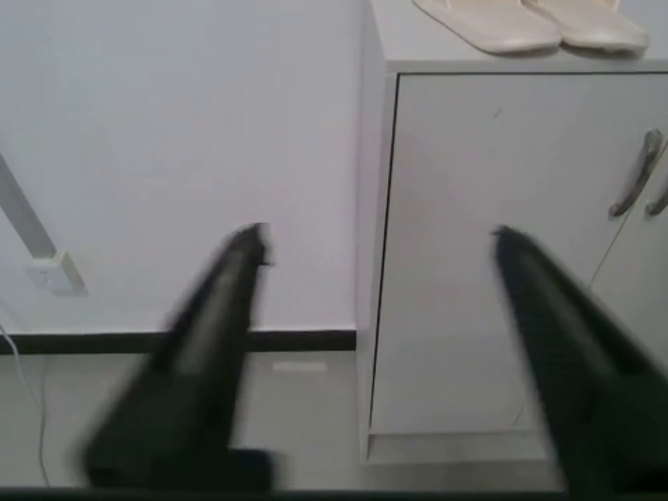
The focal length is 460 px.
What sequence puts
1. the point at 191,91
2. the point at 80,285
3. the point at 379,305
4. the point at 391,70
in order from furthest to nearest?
1. the point at 80,285
2. the point at 191,91
3. the point at 379,305
4. the point at 391,70

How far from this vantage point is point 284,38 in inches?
20.50

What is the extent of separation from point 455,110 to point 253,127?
338 mm

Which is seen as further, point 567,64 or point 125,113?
point 125,113

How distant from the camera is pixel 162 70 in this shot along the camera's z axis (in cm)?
53.5

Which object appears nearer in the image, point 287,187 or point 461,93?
point 461,93

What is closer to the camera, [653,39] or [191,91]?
[653,39]

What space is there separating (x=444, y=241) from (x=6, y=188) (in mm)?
598

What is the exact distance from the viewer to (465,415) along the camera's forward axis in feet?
2.08

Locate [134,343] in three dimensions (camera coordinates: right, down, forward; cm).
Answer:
(-38.0, 17.6, 85.7)

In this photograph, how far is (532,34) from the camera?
289mm

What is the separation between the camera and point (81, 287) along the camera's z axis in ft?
2.52

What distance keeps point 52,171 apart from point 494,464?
0.83 metres

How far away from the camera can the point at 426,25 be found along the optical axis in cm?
32.7

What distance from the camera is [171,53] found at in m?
0.52

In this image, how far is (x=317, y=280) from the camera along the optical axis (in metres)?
0.77

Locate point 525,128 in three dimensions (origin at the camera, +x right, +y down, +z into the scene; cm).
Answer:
(13.9, -8.9, 32.5)

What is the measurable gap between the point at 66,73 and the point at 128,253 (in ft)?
0.93

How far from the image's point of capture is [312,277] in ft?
2.51

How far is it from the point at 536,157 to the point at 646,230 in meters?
0.15

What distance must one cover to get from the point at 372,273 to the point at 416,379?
0.20 metres

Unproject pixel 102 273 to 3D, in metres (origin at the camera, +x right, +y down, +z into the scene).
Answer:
(-0.383, 0.038, 0.748)

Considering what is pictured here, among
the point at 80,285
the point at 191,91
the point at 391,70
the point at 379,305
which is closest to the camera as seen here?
the point at 391,70
